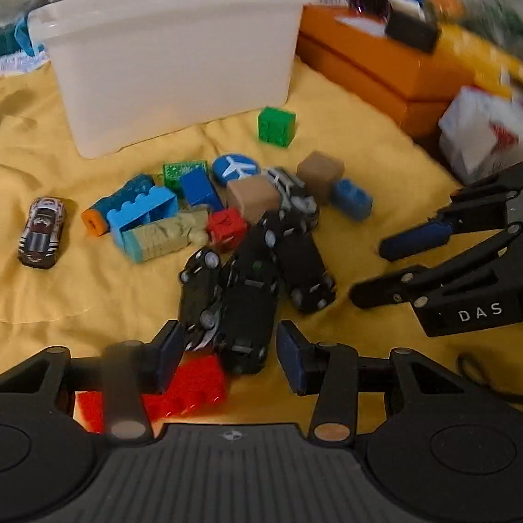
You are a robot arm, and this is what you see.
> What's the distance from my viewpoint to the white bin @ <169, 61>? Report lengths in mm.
Roughly 256mm from the viewpoint.
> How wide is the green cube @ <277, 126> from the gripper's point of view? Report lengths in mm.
Maybe 35mm.
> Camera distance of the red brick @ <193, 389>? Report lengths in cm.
The red brick @ <193, 389> sits about 15.0cm away.
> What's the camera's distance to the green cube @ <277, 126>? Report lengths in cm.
It's about 29.1cm away.
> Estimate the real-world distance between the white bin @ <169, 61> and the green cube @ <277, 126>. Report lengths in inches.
Just about 4.3in.
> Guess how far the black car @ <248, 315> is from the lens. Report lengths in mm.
Its depth is about 170mm.
